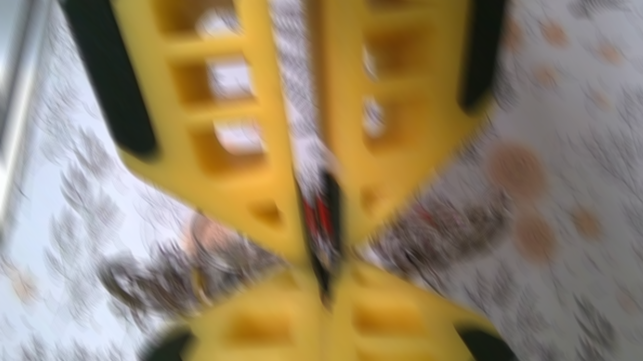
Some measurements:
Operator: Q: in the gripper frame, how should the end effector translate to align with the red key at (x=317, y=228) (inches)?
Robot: 0.1 inches left; 0.7 inches up
